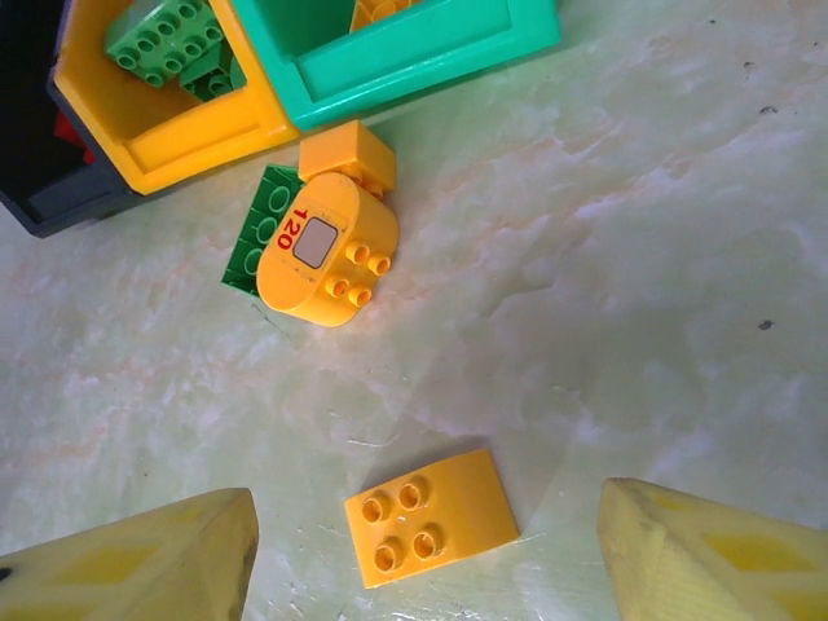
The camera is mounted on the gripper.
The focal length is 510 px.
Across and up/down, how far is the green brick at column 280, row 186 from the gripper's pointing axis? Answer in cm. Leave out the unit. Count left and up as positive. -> 6.8, 2.5
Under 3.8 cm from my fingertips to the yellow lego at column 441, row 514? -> no
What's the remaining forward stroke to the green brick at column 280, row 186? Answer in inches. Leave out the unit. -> 6.9
